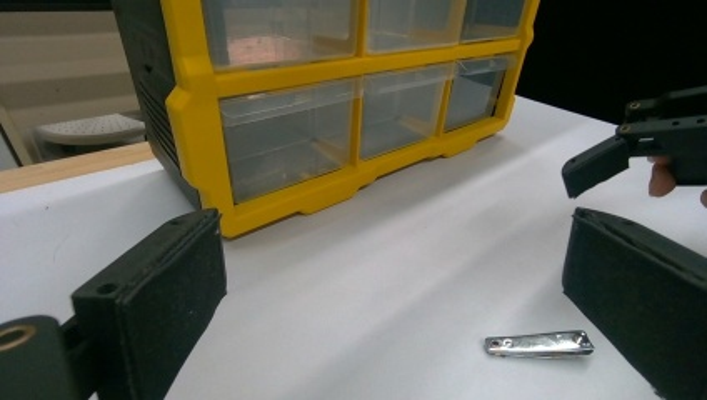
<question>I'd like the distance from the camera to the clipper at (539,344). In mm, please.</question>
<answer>Around 206 mm</answer>
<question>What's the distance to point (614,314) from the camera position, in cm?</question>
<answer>Around 7.6 cm</answer>
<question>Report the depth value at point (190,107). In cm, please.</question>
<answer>Around 20.2 cm</answer>
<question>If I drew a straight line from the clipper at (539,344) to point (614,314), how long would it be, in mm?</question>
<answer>Around 152 mm</answer>
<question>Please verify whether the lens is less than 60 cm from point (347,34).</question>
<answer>Yes</answer>
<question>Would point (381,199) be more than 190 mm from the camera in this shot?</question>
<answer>Yes</answer>
